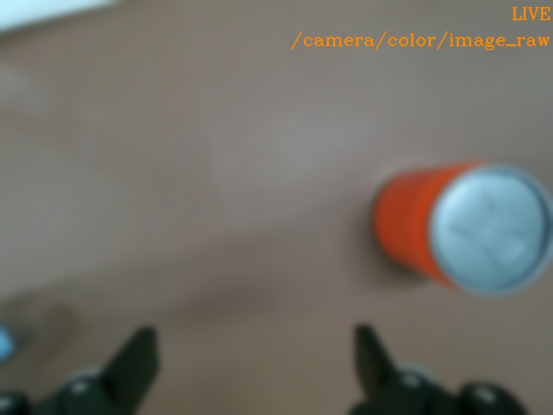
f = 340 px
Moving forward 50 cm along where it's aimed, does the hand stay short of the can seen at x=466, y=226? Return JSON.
{"value": false}
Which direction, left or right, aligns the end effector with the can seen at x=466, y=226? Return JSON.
{"value": "right"}
